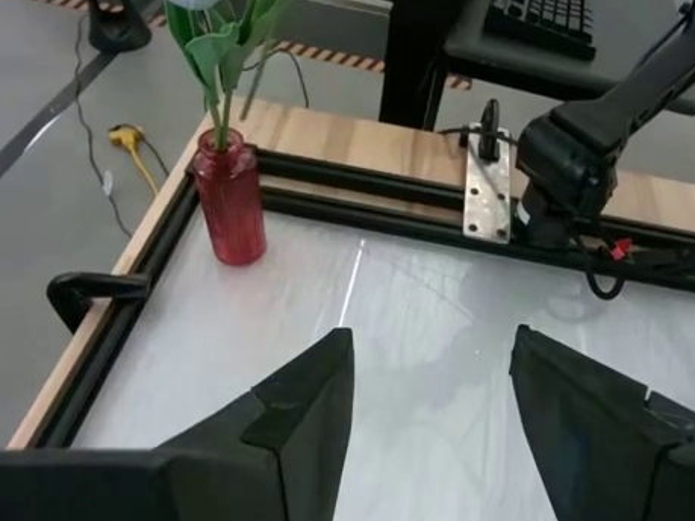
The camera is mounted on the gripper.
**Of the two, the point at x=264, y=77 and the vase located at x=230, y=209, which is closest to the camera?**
It's the vase located at x=230, y=209.

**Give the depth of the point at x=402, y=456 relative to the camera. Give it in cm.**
Estimated at 38.5 cm.

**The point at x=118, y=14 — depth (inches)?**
Depth: 86.9 in.

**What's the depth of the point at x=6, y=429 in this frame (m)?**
Depth: 1.222 m.

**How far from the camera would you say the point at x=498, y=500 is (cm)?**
36.6 cm.

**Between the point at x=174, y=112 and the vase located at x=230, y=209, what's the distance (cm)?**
About 169.9 cm apart.

